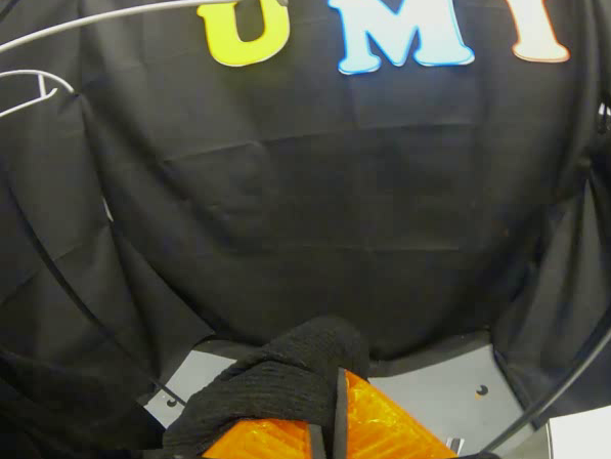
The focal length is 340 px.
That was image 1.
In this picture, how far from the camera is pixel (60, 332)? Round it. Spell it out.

eighty-six centimetres

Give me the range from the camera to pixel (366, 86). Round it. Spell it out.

seventy-four centimetres

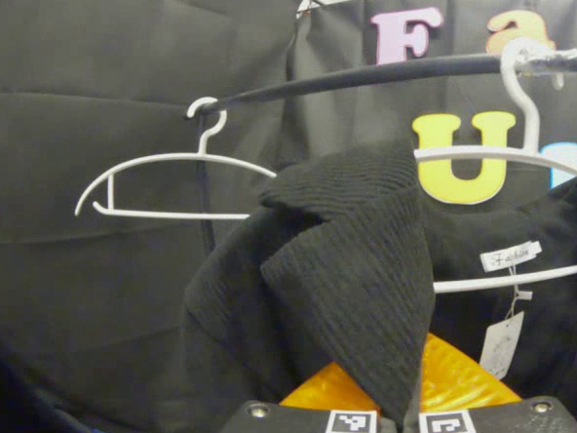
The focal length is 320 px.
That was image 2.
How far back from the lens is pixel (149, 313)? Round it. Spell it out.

eighty-two centimetres

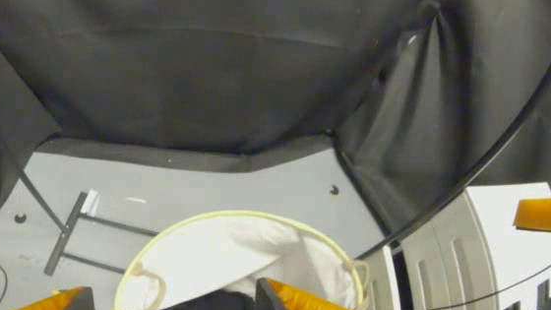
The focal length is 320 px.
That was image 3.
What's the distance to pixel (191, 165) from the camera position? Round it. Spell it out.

one hundred three centimetres

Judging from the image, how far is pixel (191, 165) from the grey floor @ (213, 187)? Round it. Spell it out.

twelve centimetres

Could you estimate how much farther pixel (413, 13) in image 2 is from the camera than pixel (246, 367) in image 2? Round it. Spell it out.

seventy-three centimetres

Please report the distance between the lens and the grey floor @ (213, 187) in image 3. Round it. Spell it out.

one hundred centimetres

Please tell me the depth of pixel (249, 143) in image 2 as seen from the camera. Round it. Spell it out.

one hundred nine centimetres

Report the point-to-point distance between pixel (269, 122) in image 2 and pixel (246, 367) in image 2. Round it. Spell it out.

one hundred nine centimetres

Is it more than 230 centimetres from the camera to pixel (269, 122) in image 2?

no

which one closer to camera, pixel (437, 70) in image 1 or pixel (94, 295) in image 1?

pixel (437, 70) in image 1

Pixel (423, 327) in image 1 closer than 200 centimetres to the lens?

yes

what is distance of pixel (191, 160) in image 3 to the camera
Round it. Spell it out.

one hundred four centimetres

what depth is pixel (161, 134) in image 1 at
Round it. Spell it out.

ninety centimetres

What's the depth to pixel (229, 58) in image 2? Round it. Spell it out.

one hundred centimetres

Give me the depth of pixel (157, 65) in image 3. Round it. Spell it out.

eighty centimetres

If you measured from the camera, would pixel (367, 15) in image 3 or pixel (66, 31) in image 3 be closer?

pixel (66, 31) in image 3

